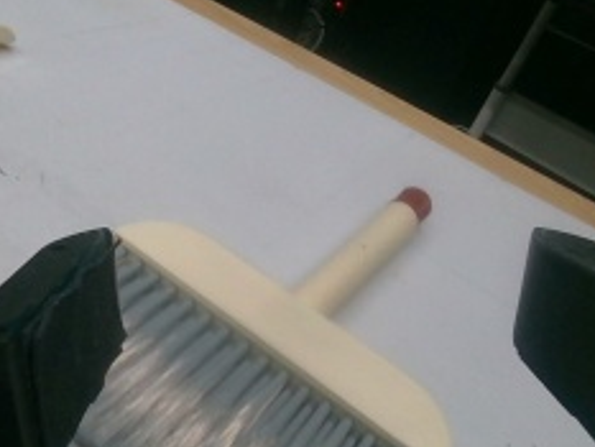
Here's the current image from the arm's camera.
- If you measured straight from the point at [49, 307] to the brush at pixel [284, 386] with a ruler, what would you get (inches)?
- Somewhere around 5.7 inches.
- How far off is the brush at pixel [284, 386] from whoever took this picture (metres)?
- Depth: 0.204 metres.
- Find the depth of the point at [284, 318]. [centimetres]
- Somewhere near 22.2 centimetres.
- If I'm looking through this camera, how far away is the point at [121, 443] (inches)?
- 6.8 inches.
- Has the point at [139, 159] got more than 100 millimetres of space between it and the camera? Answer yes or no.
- Yes
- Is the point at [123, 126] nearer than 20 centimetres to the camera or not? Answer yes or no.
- No
